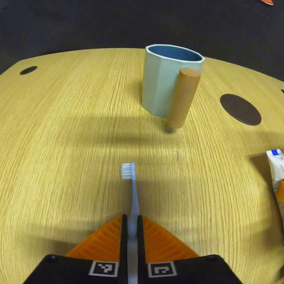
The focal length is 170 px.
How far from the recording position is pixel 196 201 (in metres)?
0.156

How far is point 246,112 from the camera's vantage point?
26.0cm

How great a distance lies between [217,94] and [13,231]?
40.9 cm

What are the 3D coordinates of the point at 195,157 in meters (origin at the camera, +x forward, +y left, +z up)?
(0.190, -0.065, -0.021)

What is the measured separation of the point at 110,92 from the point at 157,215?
22.4 cm

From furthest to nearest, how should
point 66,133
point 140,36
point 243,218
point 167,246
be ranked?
point 140,36 → point 66,133 → point 243,218 → point 167,246

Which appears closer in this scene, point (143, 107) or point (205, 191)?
point (205, 191)

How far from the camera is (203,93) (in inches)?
11.12

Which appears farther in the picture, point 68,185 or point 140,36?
point 140,36

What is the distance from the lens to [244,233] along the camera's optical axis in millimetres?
130

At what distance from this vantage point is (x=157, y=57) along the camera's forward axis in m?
0.164

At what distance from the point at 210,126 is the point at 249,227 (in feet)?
0.554

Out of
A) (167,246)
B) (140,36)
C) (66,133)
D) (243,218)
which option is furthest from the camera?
(140,36)

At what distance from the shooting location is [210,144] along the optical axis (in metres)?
0.205

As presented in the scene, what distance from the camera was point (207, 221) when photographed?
5.57 inches

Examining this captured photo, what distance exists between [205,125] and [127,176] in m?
0.143

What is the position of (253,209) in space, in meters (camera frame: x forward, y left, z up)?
(0.148, -0.140, -0.092)

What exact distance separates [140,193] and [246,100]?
320 millimetres

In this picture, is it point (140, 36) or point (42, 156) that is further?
point (140, 36)

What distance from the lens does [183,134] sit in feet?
0.696

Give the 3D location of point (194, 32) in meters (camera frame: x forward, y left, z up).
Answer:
(0.380, -0.173, 0.393)

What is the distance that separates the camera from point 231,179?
0.567 ft

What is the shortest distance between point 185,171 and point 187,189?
0.023m
